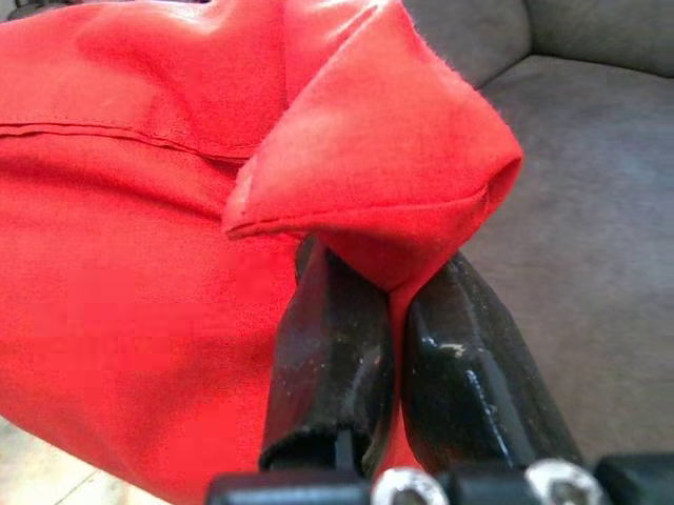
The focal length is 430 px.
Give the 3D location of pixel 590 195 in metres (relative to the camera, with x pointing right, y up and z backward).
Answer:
(0.254, 0.051, -0.421)

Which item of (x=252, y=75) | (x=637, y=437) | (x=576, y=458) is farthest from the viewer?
(x=637, y=437)

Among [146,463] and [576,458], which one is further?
[146,463]

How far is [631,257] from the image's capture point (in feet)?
1.20

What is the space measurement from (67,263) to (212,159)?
0.05 meters

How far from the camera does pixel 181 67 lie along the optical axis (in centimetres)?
10.5

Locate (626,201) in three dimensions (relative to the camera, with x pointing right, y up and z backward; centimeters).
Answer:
(27.9, 4.3, -40.6)

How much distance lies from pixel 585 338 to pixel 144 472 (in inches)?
13.04

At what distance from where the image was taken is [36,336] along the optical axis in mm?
113

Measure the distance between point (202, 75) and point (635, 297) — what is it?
37.4 centimetres

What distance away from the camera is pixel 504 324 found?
61 millimetres

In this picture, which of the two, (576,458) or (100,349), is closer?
(576,458)

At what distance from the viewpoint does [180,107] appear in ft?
0.35

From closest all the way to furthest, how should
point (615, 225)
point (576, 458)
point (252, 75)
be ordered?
point (576, 458) → point (252, 75) → point (615, 225)

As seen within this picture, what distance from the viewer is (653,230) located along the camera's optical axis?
37.6cm

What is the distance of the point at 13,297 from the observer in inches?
4.47

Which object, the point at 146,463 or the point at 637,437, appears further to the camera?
the point at 637,437

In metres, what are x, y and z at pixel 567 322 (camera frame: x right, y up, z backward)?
(0.188, -0.063, -0.344)

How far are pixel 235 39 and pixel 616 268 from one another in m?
0.38

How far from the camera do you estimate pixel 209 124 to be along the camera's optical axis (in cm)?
10.7

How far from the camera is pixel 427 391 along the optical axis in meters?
0.06

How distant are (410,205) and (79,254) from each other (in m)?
0.10
